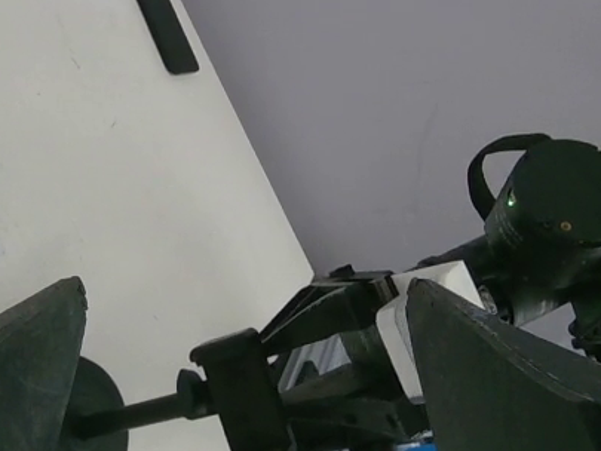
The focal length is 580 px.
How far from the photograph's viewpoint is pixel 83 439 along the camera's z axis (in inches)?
16.20

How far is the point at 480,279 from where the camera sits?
0.33 metres

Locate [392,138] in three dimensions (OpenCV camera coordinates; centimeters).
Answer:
(13.3, -12.7, 86.6)

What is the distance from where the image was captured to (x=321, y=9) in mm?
813

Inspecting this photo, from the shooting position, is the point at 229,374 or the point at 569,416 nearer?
the point at 569,416

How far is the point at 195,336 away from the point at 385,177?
1.386 feet

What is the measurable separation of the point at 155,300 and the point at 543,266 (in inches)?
14.72

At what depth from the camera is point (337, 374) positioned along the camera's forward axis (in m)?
0.36

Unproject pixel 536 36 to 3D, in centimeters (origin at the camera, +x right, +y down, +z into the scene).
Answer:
(29.9, -24.1, 76.3)

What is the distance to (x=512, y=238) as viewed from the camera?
0.942 feet

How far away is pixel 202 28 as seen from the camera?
2.823 feet

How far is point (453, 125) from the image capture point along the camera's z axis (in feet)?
2.74

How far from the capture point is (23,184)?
17.61 inches

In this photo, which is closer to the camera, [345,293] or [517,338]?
[517,338]

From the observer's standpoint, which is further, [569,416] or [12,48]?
[12,48]

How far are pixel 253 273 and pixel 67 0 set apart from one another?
1.256ft

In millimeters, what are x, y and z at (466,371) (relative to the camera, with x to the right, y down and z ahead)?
(30, 27, 110)

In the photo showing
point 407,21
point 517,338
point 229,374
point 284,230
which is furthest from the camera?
point 284,230

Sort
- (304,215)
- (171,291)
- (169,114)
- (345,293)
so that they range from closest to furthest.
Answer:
(345,293) → (171,291) → (169,114) → (304,215)

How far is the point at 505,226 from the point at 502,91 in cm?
56.8

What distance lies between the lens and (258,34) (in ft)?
2.78

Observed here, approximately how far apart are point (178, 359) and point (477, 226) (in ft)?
1.70

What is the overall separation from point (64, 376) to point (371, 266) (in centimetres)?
85.3
